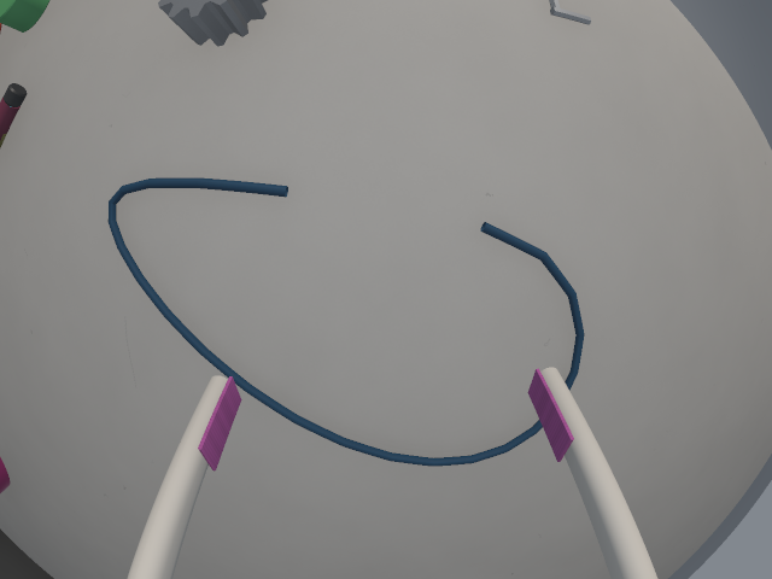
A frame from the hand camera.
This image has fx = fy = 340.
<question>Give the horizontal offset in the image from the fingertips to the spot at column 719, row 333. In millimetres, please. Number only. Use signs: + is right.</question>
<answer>195</answer>
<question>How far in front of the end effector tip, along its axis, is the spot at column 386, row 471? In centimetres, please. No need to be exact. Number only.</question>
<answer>1</answer>
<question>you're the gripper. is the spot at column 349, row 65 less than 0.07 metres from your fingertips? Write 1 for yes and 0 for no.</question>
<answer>0</answer>
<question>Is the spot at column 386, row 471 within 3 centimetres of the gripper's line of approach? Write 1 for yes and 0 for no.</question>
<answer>0</answer>
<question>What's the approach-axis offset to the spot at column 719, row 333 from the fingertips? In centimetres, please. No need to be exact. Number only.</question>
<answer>3</answer>
